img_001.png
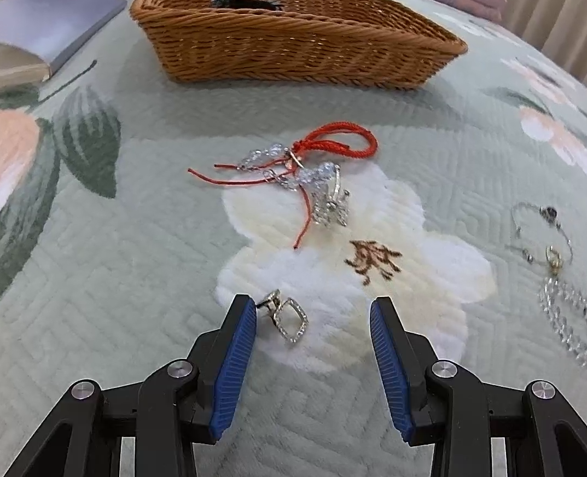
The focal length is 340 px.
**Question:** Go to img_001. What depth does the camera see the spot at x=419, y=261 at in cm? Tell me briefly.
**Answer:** It's about 15.9 cm away.

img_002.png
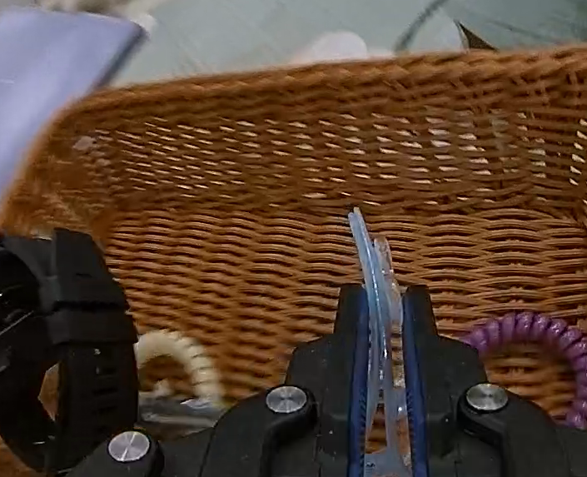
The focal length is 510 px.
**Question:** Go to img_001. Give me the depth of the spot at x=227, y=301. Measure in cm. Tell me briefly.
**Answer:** Its depth is about 13.0 cm.

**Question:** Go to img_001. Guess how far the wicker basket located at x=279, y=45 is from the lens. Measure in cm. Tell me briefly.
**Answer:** About 21.0 cm.

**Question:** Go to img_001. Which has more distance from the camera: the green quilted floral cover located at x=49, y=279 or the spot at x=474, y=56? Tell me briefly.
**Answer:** the spot at x=474, y=56

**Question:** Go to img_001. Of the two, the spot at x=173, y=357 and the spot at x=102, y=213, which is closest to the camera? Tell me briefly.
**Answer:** Pretty sure it's the spot at x=173, y=357.

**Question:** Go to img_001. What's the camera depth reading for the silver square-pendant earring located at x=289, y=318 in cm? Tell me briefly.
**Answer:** About 13.1 cm.

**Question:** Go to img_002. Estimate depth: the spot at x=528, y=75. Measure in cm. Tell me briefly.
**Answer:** Close to 15.7 cm.

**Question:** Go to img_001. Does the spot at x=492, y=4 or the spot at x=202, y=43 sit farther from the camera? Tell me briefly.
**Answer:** It would be the spot at x=492, y=4.

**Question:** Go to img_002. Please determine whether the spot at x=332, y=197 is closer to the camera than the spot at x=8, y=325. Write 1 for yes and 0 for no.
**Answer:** 0

